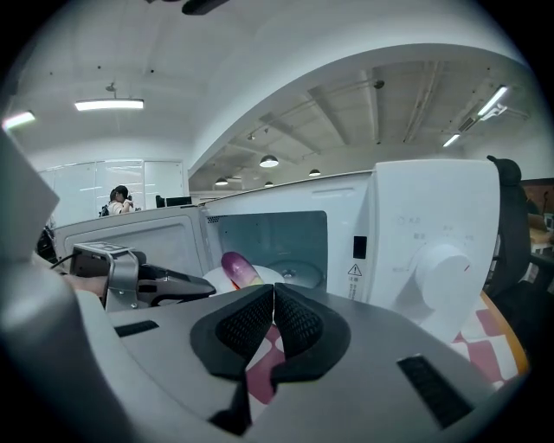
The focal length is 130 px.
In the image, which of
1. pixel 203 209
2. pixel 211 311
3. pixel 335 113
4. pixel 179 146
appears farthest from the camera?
pixel 335 113

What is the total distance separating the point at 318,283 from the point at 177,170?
390.5 cm

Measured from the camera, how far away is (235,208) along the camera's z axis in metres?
0.22

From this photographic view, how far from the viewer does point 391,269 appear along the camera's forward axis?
6.9 cm

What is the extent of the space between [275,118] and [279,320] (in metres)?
4.15

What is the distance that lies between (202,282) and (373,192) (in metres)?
0.23

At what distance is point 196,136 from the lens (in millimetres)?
2465

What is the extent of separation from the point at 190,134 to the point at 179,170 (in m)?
0.99

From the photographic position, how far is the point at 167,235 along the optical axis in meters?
0.25

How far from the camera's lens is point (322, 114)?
3071 millimetres

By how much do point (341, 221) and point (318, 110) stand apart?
4224mm

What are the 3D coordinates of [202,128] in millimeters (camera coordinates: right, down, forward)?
(-1472, -1860, 2183)

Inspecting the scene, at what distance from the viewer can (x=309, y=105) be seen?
269.8 cm

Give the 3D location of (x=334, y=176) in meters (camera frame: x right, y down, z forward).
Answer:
(0.059, -0.041, 0.119)

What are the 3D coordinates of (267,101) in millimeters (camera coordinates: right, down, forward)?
(-87, -1339, 1201)

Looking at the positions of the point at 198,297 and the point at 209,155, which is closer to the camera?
the point at 198,297

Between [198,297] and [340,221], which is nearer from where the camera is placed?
[340,221]

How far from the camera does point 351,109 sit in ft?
8.85

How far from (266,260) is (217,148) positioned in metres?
2.58

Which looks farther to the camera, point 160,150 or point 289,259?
point 160,150

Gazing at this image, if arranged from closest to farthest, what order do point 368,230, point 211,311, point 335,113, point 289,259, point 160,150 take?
point 211,311 → point 368,230 → point 289,259 → point 160,150 → point 335,113

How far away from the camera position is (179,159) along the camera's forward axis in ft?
8.93

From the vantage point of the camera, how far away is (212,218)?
0.32 metres
